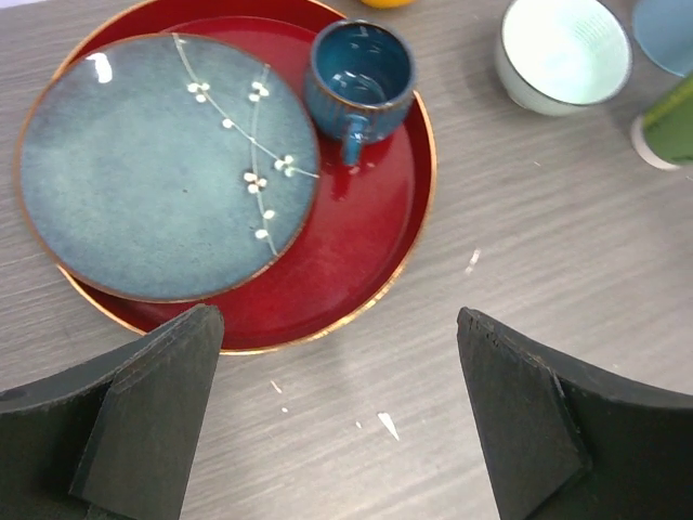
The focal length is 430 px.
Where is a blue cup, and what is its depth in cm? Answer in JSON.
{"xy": [362, 75], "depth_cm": 35.0}
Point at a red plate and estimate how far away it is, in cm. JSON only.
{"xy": [350, 251], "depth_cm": 33.7}
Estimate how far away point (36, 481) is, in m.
0.061
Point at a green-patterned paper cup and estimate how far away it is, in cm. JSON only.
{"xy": [663, 130], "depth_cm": 36.0}
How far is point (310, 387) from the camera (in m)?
0.316
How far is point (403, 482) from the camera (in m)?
0.309
